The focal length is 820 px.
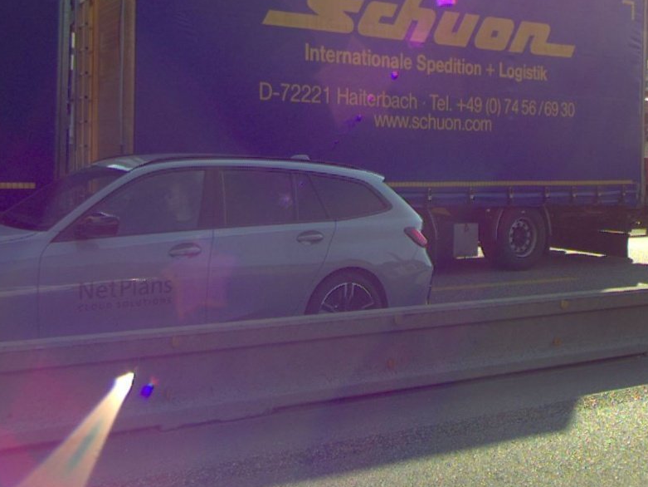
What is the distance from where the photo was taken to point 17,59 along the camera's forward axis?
7.48 meters

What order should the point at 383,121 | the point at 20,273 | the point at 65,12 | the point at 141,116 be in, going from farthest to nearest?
the point at 383,121
the point at 141,116
the point at 65,12
the point at 20,273

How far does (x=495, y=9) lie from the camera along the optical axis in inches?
414

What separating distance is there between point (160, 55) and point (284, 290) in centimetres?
359

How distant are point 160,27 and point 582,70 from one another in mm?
6250

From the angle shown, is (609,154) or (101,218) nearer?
(101,218)

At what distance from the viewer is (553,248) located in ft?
43.3

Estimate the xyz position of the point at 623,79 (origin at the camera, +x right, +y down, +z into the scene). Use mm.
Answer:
(4395, -2310, 11867)

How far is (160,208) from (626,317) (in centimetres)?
388

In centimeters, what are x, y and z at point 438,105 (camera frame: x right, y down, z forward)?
(143, -166, 1015)

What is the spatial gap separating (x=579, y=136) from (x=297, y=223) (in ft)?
23.2

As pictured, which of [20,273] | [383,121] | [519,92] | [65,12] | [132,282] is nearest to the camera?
[20,273]

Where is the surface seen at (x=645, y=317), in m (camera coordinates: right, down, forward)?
(2.58, 0.56, 6.67)

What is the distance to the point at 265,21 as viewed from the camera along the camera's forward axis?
8.79 metres

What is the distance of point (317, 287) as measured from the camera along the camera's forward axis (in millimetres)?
5882

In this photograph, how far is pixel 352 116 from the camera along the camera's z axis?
31.1 feet

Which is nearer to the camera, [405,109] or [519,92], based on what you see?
[405,109]

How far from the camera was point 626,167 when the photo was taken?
12099 millimetres

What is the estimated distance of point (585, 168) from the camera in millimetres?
11656

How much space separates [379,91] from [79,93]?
360 centimetres

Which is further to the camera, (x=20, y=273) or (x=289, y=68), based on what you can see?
(x=289, y=68)

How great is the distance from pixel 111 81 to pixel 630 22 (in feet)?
25.1

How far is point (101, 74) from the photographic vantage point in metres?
9.15
